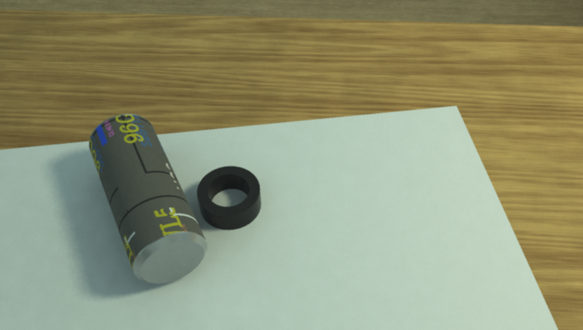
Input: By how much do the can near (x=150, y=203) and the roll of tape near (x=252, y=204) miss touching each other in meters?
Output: 0.010 m
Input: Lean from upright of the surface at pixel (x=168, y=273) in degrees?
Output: 0 degrees
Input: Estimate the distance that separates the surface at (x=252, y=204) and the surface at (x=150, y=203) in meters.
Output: 0.079 m
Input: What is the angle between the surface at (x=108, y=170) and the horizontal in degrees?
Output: 44 degrees
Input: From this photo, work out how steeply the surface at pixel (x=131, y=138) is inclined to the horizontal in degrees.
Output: 12 degrees
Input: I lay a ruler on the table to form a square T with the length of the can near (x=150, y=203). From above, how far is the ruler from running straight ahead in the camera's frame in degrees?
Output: 64 degrees
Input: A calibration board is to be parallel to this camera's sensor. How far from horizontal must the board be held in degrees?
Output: 40 degrees
